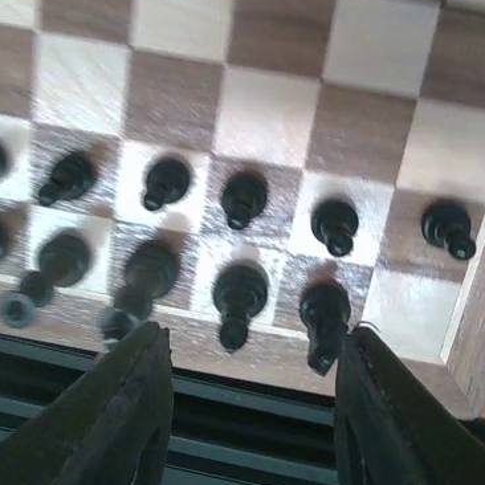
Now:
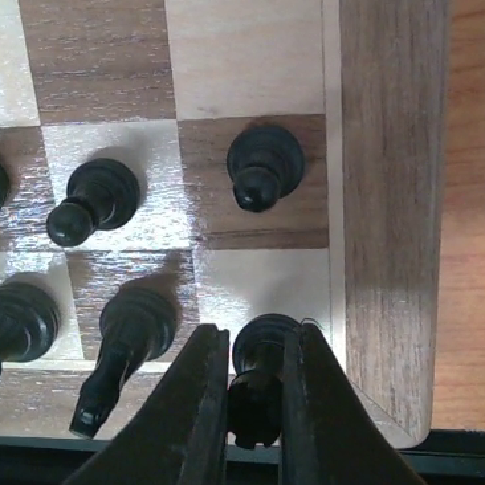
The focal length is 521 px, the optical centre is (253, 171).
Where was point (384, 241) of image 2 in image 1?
out of view
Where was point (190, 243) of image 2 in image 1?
[375, 263]
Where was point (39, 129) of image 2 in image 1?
[300, 171]
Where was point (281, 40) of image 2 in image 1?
[476, 156]
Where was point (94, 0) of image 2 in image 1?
[369, 104]
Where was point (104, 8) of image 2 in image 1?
[373, 110]
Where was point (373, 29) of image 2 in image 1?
out of view
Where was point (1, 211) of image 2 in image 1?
[252, 217]
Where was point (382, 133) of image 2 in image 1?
out of view
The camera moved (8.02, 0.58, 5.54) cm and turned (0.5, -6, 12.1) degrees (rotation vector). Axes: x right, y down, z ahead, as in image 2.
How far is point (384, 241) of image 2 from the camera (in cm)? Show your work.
Match in image 1: out of view, so can't triangulate
Depth ≈ 11.2 cm
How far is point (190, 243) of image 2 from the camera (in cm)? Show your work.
Match in image 1: (375, 263)
Lens distortion: small
Corrected for the turn = (375, 263) rotated by (-0.5, 6, -12.1) degrees = (452, 236)
Parallax in x = 452 − 190 = 262 px
Pixels from centre = 452 − 253 = 199 px
Depth = (focal length × move right − pixels from centre × move ahead) ÷ parallax = (521 × 8.02 − 199 × 5.54) ÷ 262 = (4178.42 − 1102.46) ÷ 262 = 3075.96 ÷ 262 = 11.7 cm
